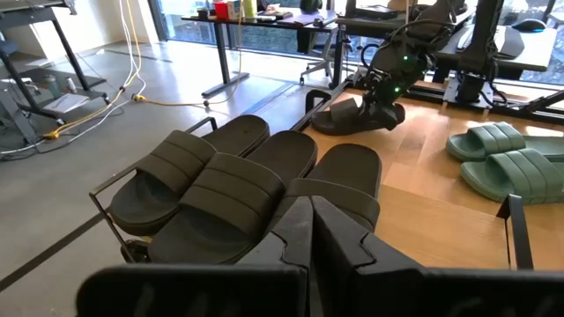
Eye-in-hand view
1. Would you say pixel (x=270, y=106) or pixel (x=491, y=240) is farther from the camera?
pixel (x=270, y=106)
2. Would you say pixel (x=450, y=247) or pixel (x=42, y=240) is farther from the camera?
pixel (x=42, y=240)
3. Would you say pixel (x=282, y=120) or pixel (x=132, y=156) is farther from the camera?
pixel (x=282, y=120)
